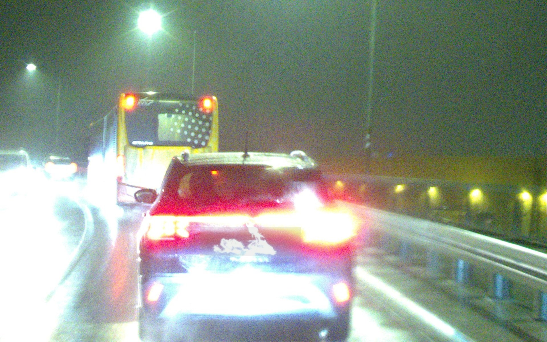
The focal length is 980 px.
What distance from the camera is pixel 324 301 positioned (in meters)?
6.82

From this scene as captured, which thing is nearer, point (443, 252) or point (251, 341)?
point (251, 341)

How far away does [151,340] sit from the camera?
676cm

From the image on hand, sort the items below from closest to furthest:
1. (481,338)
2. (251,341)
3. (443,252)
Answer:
(251,341) → (481,338) → (443,252)

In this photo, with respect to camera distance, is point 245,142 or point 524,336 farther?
point 524,336

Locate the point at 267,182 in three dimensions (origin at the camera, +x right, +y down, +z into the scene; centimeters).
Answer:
(-3, 11, 695)

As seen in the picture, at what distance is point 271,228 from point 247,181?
1.35 feet

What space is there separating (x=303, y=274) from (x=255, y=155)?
35.7 inches

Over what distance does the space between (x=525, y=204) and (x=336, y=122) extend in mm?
10606

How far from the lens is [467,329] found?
8460 mm

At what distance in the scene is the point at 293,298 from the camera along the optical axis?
6.78 meters

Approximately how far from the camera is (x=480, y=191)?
19.1 meters

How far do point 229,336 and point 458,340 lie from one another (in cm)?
227

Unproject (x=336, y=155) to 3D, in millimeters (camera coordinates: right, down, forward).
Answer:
(459, -86, 6969)

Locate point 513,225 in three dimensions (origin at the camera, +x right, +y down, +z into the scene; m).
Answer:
(4.24, 1.00, 17.10)

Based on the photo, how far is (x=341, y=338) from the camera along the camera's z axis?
6.97m

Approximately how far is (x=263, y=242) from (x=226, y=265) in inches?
11.9

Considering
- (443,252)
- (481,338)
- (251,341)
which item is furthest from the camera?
(443,252)

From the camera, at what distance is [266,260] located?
6827 millimetres

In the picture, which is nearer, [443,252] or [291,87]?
[291,87]

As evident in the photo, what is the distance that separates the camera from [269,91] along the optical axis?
6903mm

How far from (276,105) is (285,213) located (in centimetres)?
76

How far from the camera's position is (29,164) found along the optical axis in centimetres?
3126
